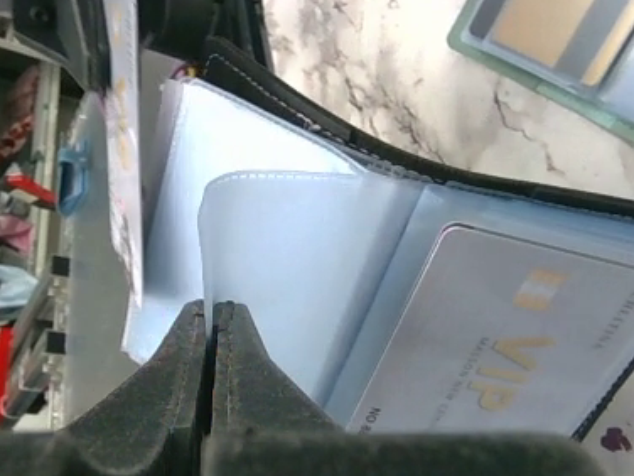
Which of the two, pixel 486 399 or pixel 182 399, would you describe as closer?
pixel 182 399

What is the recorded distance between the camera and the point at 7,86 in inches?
113.08

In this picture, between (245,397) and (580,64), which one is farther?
(580,64)

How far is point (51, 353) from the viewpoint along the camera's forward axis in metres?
0.826

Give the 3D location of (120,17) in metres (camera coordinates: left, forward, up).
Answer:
(0.058, 0.188, 0.065)

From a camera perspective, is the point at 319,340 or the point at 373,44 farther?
the point at 373,44

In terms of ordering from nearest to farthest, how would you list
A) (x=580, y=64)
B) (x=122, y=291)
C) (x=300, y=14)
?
(x=580, y=64) → (x=300, y=14) → (x=122, y=291)

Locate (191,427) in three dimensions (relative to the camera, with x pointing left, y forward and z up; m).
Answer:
(0.015, 0.080, -0.023)

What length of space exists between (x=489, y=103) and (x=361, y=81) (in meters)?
0.102

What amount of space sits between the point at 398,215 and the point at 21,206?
2536 mm

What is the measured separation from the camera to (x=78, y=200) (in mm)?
899

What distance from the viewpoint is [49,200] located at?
99.0cm

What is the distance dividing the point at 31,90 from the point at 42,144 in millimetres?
373

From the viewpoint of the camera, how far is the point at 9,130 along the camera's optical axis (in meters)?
2.793

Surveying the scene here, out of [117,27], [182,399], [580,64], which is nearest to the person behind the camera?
[182,399]

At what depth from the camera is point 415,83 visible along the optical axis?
33.0 cm

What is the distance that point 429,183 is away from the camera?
15.6 centimetres

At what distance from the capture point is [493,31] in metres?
0.268

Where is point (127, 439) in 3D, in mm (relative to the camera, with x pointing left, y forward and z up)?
(22, 75, -23)

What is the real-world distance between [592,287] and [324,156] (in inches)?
2.66

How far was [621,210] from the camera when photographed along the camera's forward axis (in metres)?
0.153

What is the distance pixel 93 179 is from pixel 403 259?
78.5 cm
